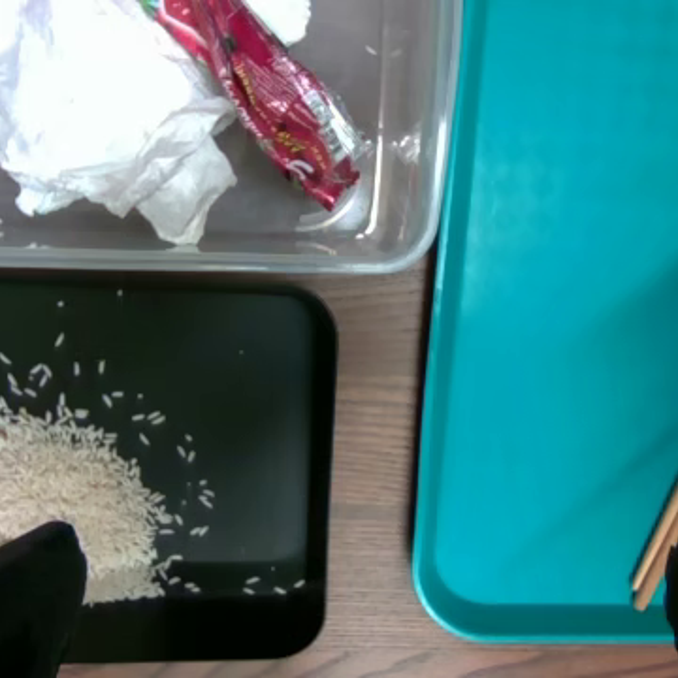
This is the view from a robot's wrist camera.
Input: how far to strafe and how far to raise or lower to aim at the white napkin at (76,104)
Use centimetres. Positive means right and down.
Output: [-11.9, -5.1]
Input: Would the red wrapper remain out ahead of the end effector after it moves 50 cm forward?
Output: nope
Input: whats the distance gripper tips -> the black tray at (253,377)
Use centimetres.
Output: 23.0
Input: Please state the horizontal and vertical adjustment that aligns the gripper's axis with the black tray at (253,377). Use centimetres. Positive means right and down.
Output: [-6.4, 8.4]
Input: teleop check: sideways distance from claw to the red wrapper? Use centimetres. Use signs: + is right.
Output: -4.7
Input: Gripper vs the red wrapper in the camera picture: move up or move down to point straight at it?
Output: up
